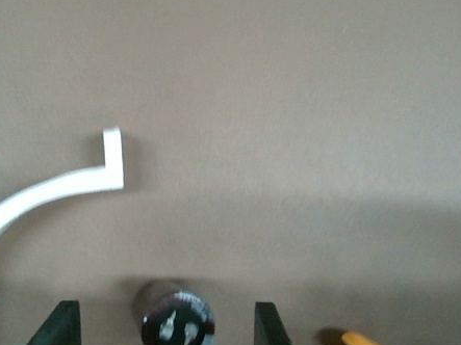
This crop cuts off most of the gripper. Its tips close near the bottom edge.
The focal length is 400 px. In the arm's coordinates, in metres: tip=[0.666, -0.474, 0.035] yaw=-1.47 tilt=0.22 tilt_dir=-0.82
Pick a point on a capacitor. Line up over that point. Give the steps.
Capacitor: pixel (178, 326)
Going straight down, the gripper lands at: (166, 333)
Offset right in the picture ≈ 0.003 m
Offset up in the picture ≈ 0.007 m
Picture right, in the arm's axes = (cos(yaw), sin(yaw)) = (cos(-1.47), sin(-1.47)) = (0.101, -0.995)
Picture up, in the arm's axes = (-sin(yaw), cos(yaw)) = (0.995, 0.101)
Move = offset right × picture right + offset up × picture up = 0.003 × (0.101, -0.995) + 0.007 × (0.995, 0.101) = (0.007, -0.002) m
Target = tip + move = (0.666, -0.474) + (0.007, -0.002) = (0.673, -0.476) m
Length of the move = √(0.007² + (-0.002)²) = 0.007 m
Lined up already (within 0.02 m)? 0.007 < 0.02, so yes
